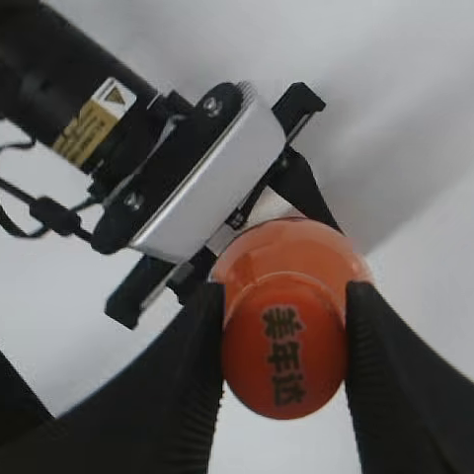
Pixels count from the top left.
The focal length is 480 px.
how should u move the fingers to reach the orange cap at column 284, row 320 (side, height, depth)
[cm] Reply in plain English.
=> Move 0.1 cm left, 0.8 cm up and 1.1 cm back.
